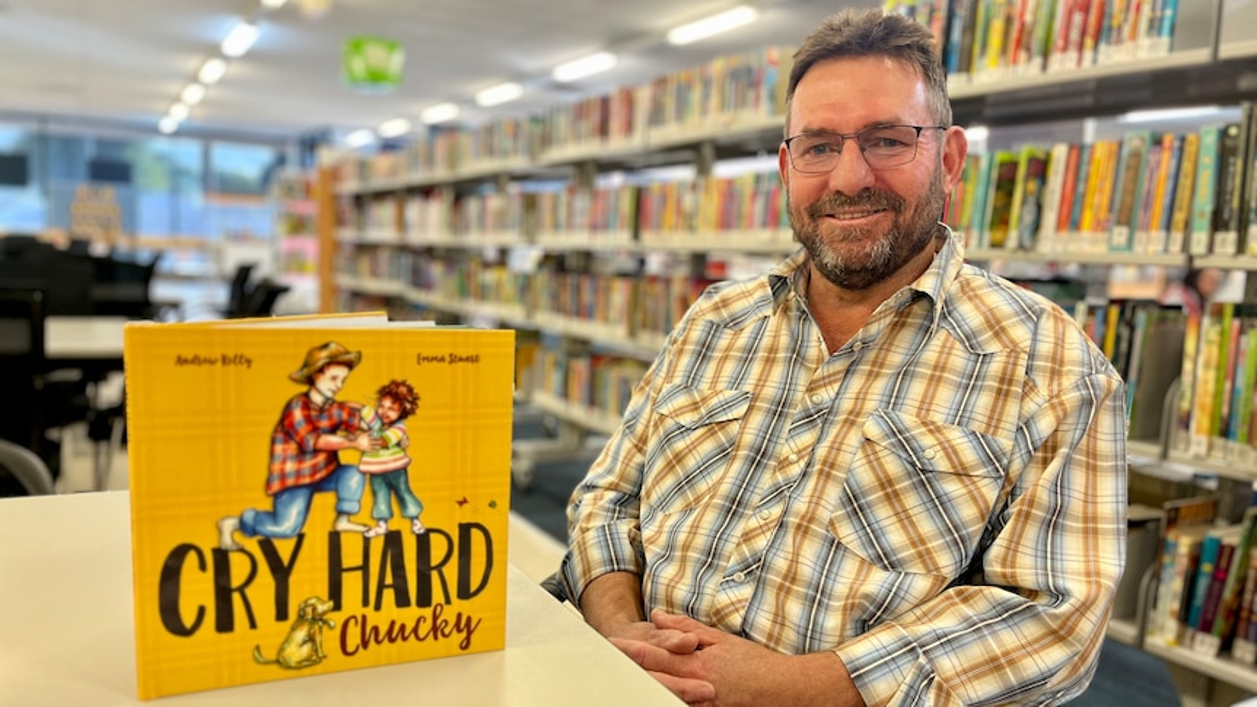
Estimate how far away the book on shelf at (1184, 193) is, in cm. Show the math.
Endpoints: (1193, 133), (1174, 253)
True span ≈ 26.9 cm
Span in pixels = sqrt((1193 - 1174)^2 + (253 - 133)^2) = 121 px
Focal length ≈ 890 px
Depth = focal length * true span / span in pixels = 890 * 26.9 / 121 = 197.9 cm
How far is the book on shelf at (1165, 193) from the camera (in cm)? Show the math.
Endpoints: (1172, 133), (1152, 252)
True span ≈ 27.0 cm
Span in pixels = sqrt((1172 - 1152)^2 + (252 - 133)^2) = 121 px
Depth = focal length * true span / span in pixels = 890 * 27.0 / 121 = 198.6 cm
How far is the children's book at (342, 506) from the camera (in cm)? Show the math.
Endpoints: (130, 506), (509, 506)
True span ≈ 28.4 cm
Span in pixels = 509 - 130 = 379 px
Depth = focal length * true span / span in pixels = 890 * 28.4 / 379 = 66.7 cm
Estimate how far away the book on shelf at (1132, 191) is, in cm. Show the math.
Endpoints: (1139, 131), (1117, 251)
True span ≈ 28.1 cm
Span in pixels = sqrt((1139 - 1117)^2 + (251 - 131)^2) = 122 px
Depth = focal length * true span / span in pixels = 890 * 28.1 / 122 = 205.0 cm
